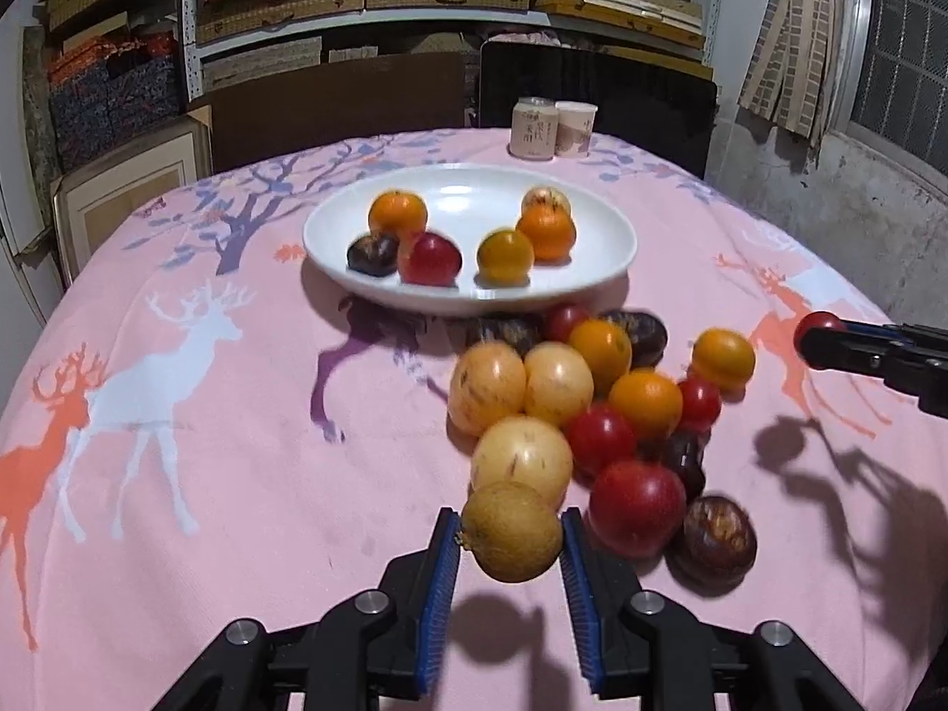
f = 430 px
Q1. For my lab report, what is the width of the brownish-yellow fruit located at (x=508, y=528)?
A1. 2.3 cm

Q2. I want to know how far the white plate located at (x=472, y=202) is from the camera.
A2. 38.1 cm

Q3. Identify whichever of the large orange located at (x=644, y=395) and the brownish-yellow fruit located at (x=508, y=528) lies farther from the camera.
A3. the large orange

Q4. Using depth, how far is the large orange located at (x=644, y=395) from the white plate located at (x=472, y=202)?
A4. 29.0 cm

